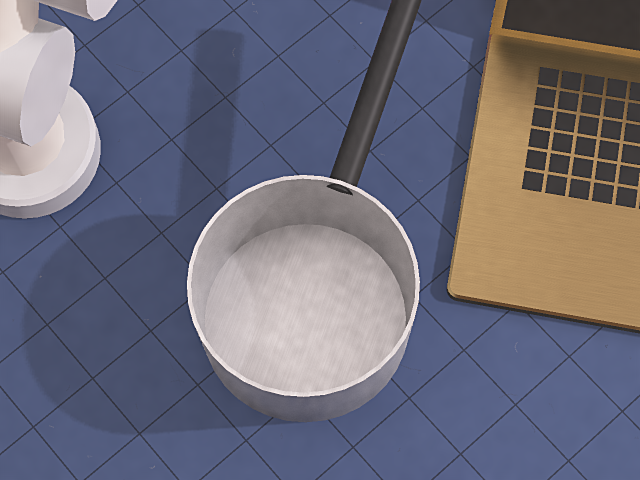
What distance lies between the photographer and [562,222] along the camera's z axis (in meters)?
1.15

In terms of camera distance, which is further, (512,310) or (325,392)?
(512,310)

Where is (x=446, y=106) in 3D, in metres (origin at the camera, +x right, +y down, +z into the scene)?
(0.106, -0.112, 1.196)

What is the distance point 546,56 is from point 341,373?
32.1cm

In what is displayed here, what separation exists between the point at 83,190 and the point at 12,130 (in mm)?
165

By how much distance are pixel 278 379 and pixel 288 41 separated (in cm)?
29.6

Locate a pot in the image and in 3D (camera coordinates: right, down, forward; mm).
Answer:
[311, 274], at (-7, 28, 1143)

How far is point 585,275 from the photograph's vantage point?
3.717 ft

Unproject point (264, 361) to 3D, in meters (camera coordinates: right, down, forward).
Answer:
(-0.043, 0.095, 1.119)

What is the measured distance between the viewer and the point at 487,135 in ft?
3.85

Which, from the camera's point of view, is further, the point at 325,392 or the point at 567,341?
the point at 567,341

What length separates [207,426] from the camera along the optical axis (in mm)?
1106

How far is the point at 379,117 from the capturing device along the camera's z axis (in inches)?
42.77

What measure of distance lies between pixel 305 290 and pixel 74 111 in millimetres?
237

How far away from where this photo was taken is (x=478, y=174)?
3.815 ft

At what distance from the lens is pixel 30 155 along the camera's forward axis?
111.1 cm

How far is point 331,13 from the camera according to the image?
4.025 feet

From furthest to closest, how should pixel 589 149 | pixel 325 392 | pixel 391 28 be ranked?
pixel 589 149 → pixel 391 28 → pixel 325 392
